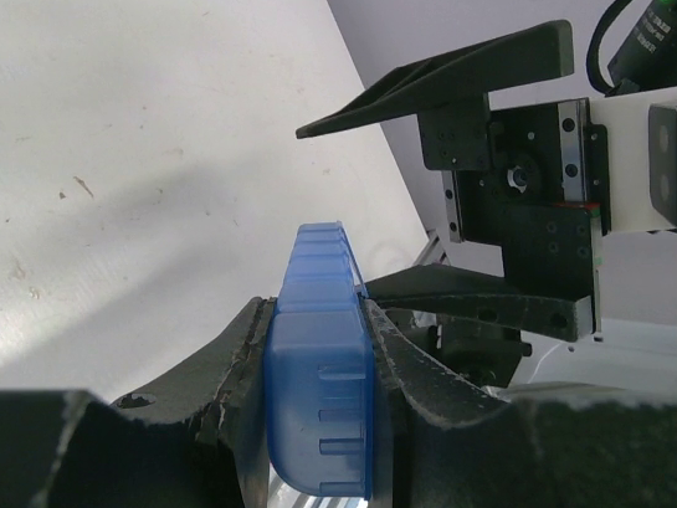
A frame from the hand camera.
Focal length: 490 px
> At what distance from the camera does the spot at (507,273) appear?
The spot at (507,273) sits about 25.7 centimeters away.
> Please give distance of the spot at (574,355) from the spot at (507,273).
Roughly 22.4 centimeters.
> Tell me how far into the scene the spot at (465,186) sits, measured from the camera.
Approximately 27.9 centimeters.
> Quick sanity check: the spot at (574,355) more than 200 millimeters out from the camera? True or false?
true
